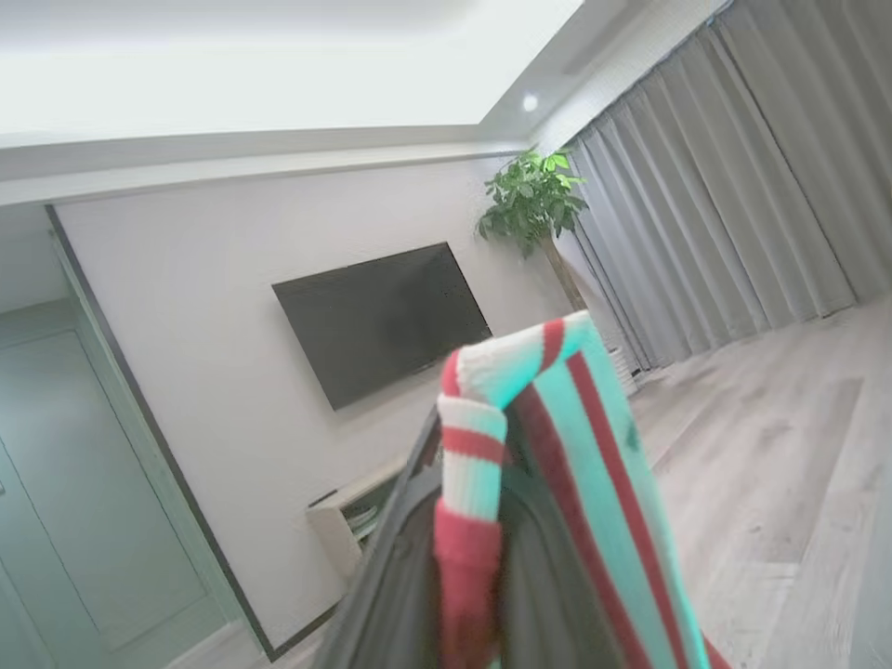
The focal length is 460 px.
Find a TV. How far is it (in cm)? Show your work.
Pixel: (381, 314)
Endpoints: (359, 263), (412, 373)
Size in pixels = √((412 − 359)² + (373 − 263)²) = 122 px
Physical size ≈ 72.0 cm
Depth = focal length × physical size ÷ size in pixels = 460 × 72.0 ÷ 122 = 271.5 cm
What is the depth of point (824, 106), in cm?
263.9
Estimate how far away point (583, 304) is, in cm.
345.6
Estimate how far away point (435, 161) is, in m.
3.337
